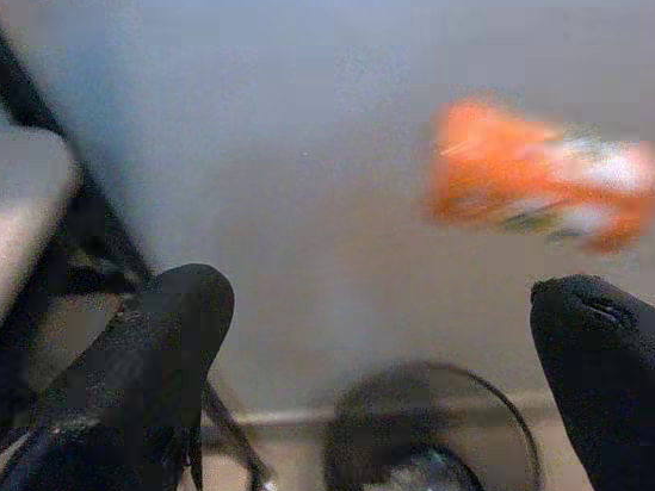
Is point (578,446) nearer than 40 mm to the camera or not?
Nope

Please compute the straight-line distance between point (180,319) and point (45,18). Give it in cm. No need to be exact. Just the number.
33

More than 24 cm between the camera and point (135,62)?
Yep

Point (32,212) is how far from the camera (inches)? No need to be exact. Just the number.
11

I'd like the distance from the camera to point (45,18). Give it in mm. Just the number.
320

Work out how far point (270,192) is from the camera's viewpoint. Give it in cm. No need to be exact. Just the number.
44

